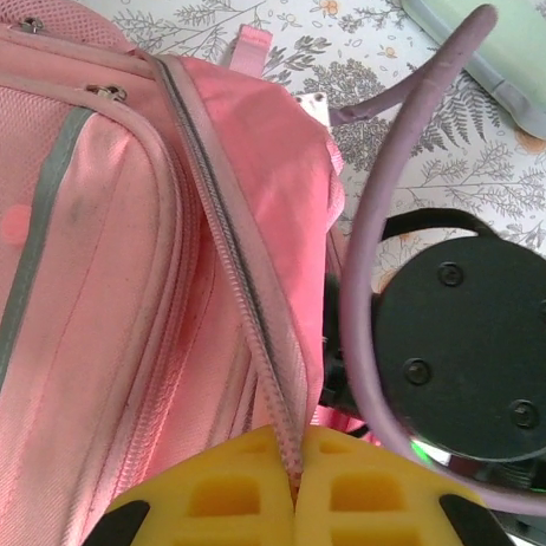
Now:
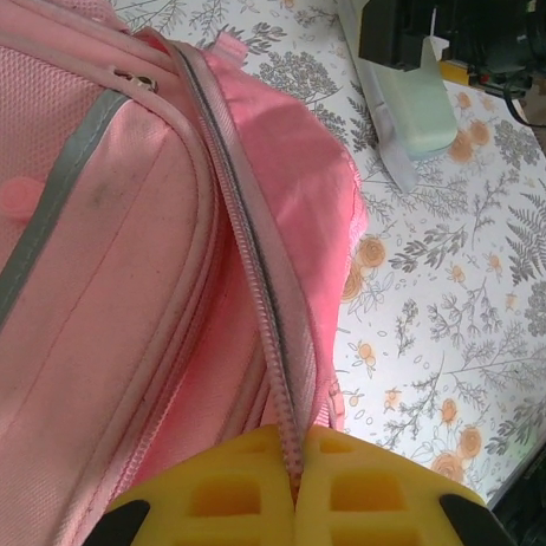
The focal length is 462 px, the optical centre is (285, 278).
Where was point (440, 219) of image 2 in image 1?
[511, 218]
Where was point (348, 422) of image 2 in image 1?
hidden
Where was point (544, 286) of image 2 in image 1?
out of view
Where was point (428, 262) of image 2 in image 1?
hidden
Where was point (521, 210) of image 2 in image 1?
out of view
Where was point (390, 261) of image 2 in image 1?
hidden
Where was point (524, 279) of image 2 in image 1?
out of view
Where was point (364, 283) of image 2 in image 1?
hidden
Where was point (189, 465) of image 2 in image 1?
on the gripper
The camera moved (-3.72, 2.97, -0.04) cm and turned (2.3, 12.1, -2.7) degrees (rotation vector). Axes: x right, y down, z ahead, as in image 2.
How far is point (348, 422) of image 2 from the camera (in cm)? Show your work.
In image 1: hidden, so can't triangulate
Estimated depth ≈ 37.4 cm
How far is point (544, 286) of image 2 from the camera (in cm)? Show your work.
In image 1: out of view, so can't triangulate
Estimated depth ≈ 51.5 cm
